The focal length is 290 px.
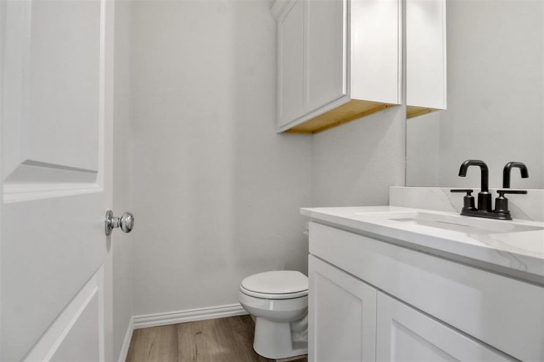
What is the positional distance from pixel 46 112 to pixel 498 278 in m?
0.74

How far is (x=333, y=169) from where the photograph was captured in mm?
1979

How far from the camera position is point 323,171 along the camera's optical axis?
2.12 m

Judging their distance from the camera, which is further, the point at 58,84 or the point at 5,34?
the point at 58,84

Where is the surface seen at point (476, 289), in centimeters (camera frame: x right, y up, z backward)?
(39, -20, -55)

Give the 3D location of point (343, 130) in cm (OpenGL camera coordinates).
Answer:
(46, 32, -185)

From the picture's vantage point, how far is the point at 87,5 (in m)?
0.52

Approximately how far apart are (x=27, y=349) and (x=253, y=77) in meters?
2.11

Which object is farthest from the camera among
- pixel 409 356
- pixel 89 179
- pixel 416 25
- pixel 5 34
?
pixel 416 25

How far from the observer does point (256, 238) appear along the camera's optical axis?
7.14 ft

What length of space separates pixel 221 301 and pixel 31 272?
1955 millimetres

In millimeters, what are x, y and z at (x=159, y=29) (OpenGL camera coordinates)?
(-758, 1020, -1965)

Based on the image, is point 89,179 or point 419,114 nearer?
point 89,179

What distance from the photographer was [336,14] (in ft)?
4.49

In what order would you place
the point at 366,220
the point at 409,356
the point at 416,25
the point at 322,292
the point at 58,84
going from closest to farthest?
1. the point at 58,84
2. the point at 409,356
3. the point at 366,220
4. the point at 322,292
5. the point at 416,25

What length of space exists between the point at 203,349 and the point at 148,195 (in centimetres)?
101

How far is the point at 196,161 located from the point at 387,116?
4.16 ft

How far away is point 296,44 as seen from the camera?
1845mm

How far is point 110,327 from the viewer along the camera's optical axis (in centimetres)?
72

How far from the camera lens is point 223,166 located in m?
2.10

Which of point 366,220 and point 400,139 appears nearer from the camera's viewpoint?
point 366,220

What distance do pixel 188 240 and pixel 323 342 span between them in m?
1.25

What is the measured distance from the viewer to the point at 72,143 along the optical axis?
1.47 ft
